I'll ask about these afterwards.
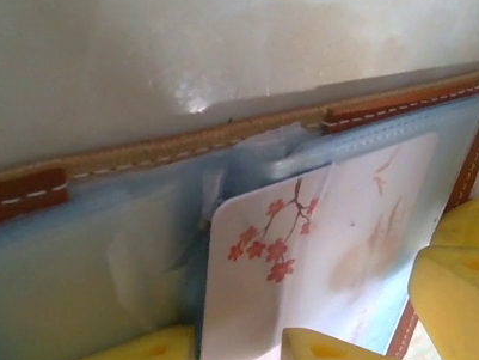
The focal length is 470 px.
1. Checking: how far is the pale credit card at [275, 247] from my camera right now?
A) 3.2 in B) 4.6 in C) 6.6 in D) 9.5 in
A)
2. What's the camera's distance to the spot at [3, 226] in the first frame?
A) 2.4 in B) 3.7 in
A)
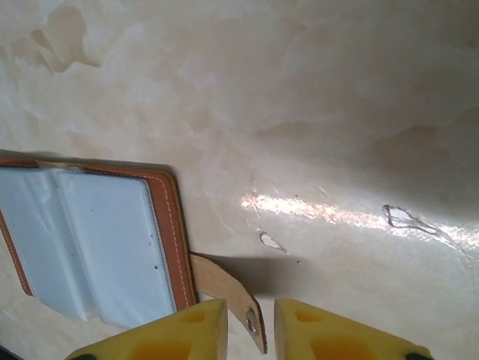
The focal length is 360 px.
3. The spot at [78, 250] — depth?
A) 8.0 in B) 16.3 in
A)
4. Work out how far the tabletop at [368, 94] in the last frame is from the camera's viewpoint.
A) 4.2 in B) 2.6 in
A)
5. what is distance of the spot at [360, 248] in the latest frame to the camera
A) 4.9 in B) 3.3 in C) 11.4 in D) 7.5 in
A)
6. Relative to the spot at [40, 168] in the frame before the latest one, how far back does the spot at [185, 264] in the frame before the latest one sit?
0.8 in
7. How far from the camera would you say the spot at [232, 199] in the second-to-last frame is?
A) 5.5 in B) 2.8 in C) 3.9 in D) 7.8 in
B)
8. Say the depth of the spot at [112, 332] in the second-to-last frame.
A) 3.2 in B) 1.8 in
A)
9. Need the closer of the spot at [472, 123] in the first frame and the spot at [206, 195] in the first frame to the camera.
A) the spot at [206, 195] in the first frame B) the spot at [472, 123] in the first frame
A)
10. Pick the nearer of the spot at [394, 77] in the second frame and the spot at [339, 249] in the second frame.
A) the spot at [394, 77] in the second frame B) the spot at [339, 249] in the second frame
A)
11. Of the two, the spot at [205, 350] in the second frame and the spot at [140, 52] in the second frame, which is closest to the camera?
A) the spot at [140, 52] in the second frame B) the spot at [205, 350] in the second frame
B)
